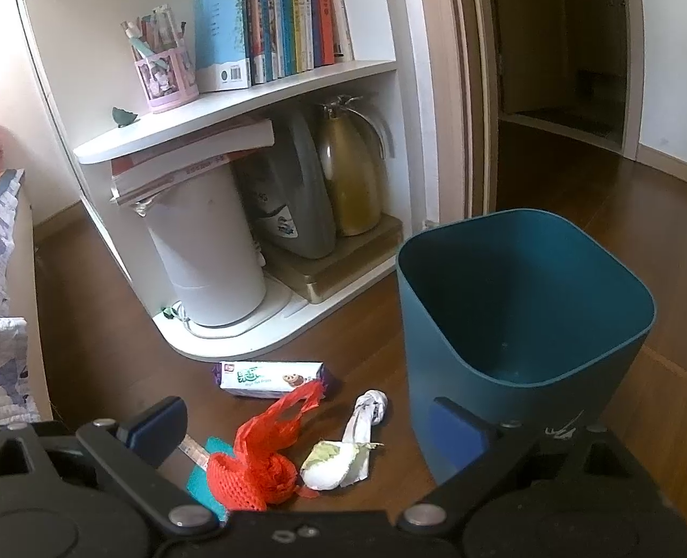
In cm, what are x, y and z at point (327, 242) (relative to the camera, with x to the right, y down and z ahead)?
(-3.1, -7.2, 80.5)

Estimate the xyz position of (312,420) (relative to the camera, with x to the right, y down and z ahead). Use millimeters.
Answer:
(-46, 213, 605)

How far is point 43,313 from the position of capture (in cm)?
101.9

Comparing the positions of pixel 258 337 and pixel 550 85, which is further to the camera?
pixel 550 85

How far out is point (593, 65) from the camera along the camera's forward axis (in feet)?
5.29

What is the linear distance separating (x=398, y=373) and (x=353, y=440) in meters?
0.14

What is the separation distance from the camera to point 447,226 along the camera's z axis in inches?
18.55

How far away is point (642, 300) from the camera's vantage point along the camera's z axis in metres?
0.34

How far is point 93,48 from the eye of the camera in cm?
55.6

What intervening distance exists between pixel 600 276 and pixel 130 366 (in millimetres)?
836

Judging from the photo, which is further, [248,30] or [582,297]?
[248,30]

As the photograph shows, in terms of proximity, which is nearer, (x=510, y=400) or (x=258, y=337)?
(x=510, y=400)

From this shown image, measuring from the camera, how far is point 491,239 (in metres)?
0.49

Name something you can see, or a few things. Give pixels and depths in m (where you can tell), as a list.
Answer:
- red net bag (259, 465)
- blue bin (521, 329): 0.559 m
- white crumpled wrapper (337, 463): 0.522 m
- twisted white tissue (366, 417): 0.575 m
- doorway (559, 51): 1.798 m
- biscuit packet (271, 377): 0.626 m

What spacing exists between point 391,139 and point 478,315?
1.284 feet

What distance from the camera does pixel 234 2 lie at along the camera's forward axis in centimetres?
55.7

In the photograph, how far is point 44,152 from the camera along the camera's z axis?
1.67 meters

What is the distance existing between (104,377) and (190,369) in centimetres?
22.0
